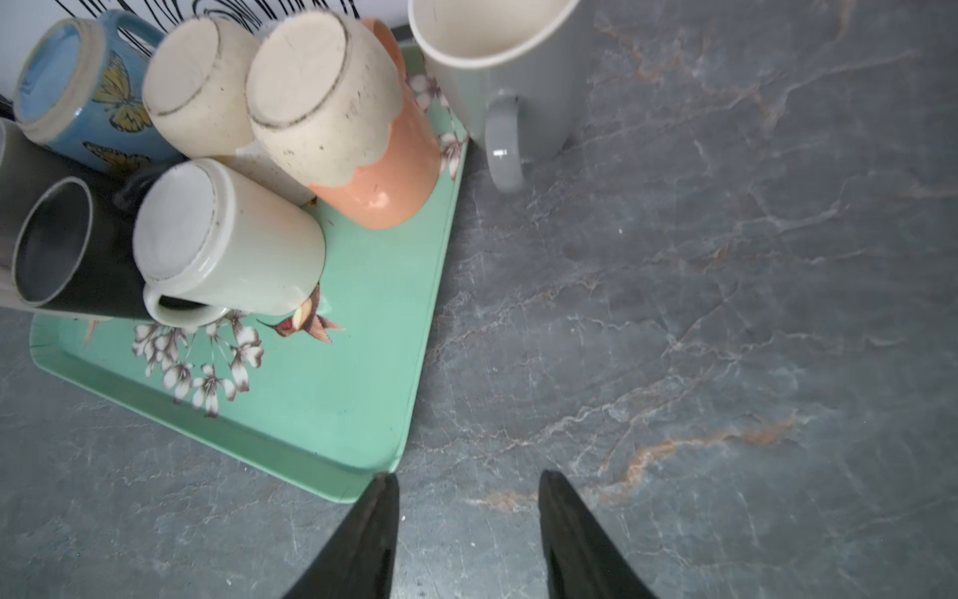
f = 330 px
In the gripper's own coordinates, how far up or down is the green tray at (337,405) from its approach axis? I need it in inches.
It's 3.2 in down.

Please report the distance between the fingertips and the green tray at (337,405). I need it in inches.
6.8 in.

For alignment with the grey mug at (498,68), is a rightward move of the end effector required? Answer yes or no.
yes

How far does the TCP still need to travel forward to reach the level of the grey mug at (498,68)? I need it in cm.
9.5 cm or so.

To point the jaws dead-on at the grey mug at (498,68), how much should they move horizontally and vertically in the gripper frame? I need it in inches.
The gripper should go 0.4 in right and 4.1 in up.

